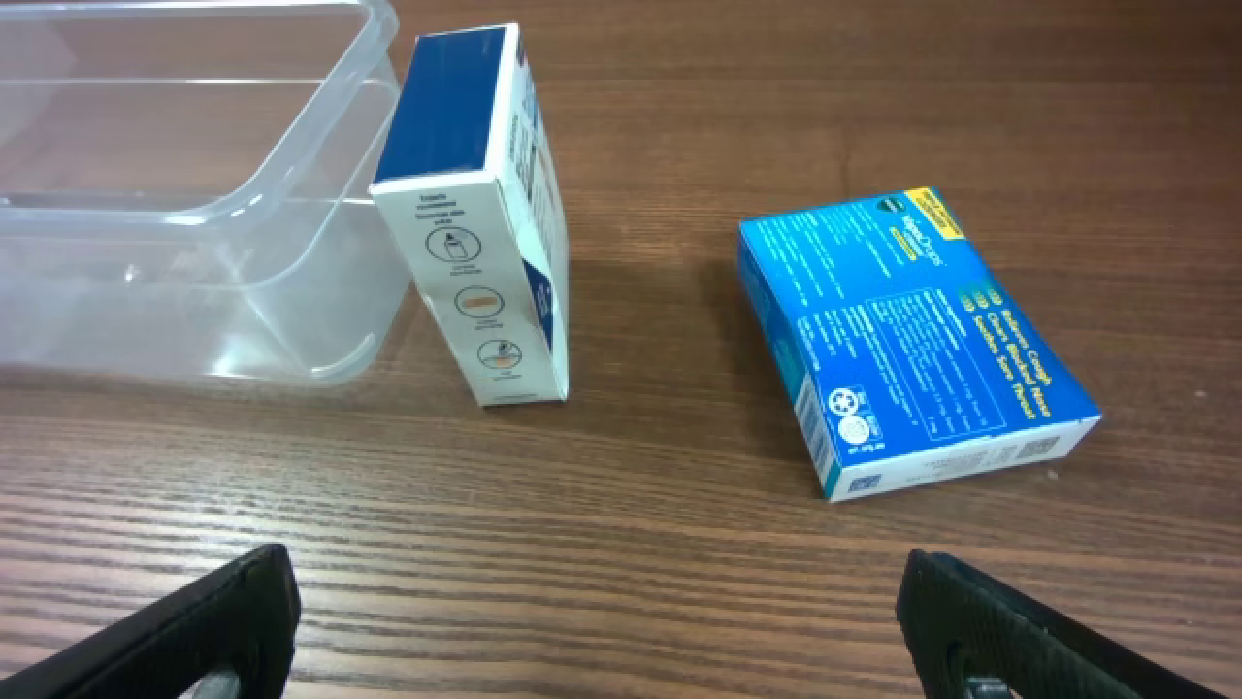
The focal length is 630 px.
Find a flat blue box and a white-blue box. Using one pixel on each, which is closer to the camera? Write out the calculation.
Flat blue box: pixel (913, 346), depth ≈ 20.6 cm
White-blue box: pixel (478, 214), depth ≈ 16.6 cm
Comparison: 16.6 < 20.6
Answer: white-blue box
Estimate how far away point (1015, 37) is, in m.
0.366
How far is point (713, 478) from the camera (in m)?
0.219
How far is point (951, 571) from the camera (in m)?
0.084
